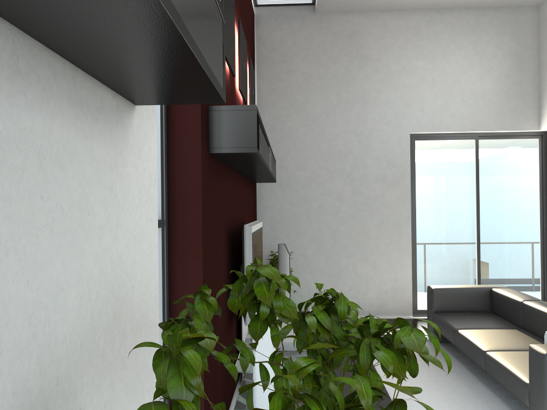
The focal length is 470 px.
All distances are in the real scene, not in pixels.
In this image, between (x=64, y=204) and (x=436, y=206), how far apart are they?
6561 millimetres

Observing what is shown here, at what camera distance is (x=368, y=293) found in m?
6.91

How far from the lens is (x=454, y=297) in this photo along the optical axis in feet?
18.2

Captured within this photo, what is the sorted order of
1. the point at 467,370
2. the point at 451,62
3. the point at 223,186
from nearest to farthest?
the point at 223,186, the point at 467,370, the point at 451,62

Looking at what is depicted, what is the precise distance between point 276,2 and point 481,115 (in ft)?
11.1

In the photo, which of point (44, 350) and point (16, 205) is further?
point (44, 350)

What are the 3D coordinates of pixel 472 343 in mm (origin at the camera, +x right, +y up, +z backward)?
(1820, -1263, -4333)

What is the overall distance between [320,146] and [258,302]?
19.4 feet

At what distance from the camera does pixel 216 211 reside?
3.25 metres

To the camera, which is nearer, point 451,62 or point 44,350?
point 44,350

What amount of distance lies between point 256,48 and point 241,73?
8.73 ft

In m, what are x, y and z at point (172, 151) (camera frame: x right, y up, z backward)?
(-0.59, 0.31, -2.75)

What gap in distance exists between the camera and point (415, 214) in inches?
275

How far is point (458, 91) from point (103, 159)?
21.6 ft

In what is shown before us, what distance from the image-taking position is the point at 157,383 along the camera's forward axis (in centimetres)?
78

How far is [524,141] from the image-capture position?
22.8 ft

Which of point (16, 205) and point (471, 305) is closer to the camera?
point (16, 205)

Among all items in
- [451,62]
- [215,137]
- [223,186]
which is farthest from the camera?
[451,62]

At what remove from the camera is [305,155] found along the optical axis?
696cm

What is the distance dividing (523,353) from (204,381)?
2783mm

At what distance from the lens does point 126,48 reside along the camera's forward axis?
1030 mm

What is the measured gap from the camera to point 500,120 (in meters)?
6.85

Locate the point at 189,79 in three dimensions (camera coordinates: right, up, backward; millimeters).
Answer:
(-227, 339, -1278)
